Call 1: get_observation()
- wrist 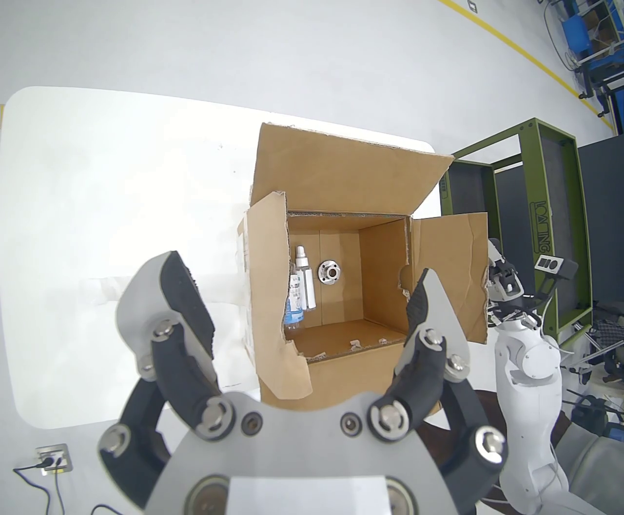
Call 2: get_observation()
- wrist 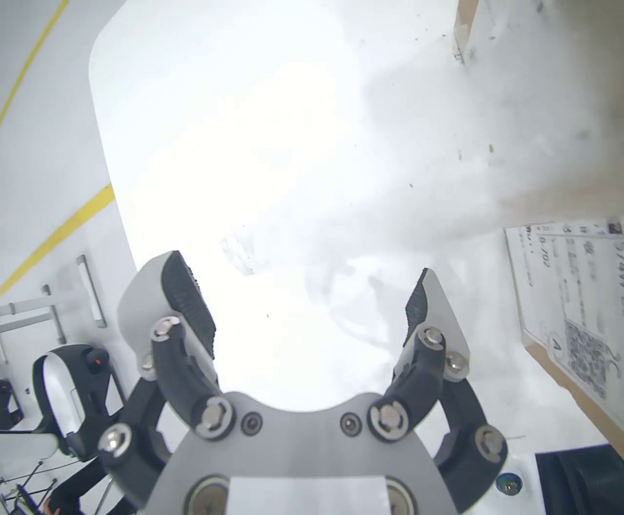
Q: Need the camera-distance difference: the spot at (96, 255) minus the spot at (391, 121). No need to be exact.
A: 117 cm
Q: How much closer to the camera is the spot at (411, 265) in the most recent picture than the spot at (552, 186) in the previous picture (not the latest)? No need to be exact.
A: 46 cm
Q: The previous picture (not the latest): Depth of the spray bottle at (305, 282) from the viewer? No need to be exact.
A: 49 cm
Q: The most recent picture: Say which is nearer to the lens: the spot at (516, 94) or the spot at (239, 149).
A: The spot at (516, 94)
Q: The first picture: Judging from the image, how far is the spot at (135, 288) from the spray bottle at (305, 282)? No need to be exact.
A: 42 cm
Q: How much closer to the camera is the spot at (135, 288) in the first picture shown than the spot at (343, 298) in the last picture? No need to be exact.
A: 12 cm
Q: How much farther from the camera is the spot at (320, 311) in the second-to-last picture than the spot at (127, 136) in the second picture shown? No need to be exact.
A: 25 cm
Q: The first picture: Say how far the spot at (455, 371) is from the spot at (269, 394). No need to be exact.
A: 30 cm
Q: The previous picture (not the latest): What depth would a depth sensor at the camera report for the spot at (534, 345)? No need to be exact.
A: 41 cm
